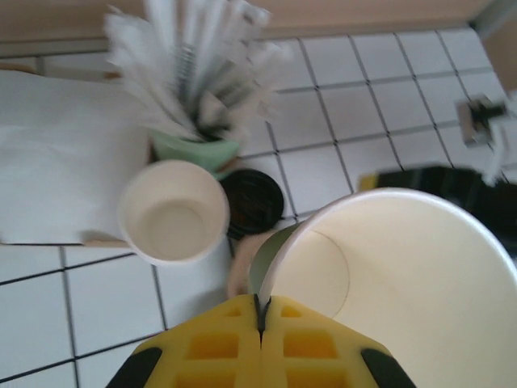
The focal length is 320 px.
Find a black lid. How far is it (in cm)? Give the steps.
Location: (255, 198)
Edge pixels: (249, 169), (258, 233)
Size in the image = sqrt((258 - 249)^2 + (233 - 169)^2) = 65 px
Real size: about 8.5 cm
Depth = focal length * real size / size in the image = 320 * 8.5 / 65 = 41.8 cm
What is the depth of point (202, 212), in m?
0.36
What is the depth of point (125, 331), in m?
0.37
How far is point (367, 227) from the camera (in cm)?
13.4
